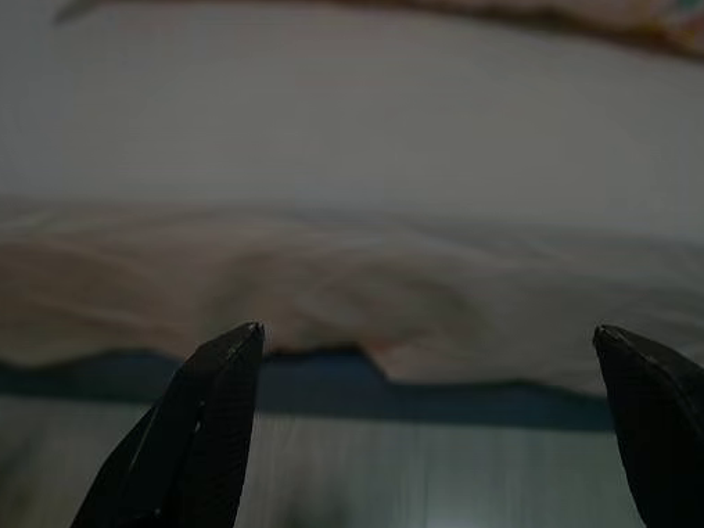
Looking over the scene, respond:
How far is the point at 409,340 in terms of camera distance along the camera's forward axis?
450 millimetres

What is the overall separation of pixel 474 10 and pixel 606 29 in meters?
0.11

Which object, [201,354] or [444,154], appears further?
[444,154]

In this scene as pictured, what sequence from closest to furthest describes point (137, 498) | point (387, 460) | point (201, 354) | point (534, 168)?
point (137, 498) < point (201, 354) < point (534, 168) < point (387, 460)

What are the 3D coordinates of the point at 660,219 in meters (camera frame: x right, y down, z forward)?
(0.201, -0.029, 0.351)

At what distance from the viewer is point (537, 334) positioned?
39.9 centimetres

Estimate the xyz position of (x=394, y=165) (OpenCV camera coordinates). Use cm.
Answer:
(3.0, -6.9, 39.1)

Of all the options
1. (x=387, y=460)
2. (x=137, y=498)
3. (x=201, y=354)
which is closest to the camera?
(x=137, y=498)

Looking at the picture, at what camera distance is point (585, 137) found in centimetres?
38.8

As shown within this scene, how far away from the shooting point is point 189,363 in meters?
0.09

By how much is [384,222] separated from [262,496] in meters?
0.51

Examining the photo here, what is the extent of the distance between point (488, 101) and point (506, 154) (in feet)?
0.17

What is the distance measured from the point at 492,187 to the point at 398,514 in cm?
47.9

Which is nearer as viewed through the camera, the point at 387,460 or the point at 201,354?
the point at 201,354

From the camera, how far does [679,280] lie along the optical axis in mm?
348

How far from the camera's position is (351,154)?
401mm

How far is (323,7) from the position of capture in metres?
0.47

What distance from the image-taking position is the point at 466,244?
1.193 ft

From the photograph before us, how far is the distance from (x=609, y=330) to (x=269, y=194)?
31.2cm

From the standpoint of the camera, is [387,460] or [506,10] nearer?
[506,10]

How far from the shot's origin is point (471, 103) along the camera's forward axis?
0.41 m

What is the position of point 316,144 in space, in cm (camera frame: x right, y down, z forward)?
(-2.6, -8.7, 41.0)

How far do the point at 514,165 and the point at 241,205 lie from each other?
0.19 m
